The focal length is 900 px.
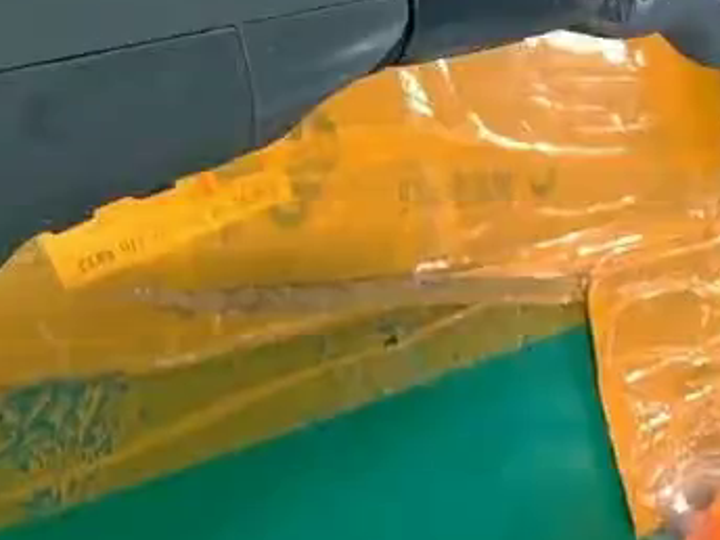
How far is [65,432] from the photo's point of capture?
239 millimetres

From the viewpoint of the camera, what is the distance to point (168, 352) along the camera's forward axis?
0.26 metres

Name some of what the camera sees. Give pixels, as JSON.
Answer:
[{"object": "yellow sheet", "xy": [367, 189]}]

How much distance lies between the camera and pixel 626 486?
1.234 ft

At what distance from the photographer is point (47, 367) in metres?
0.24
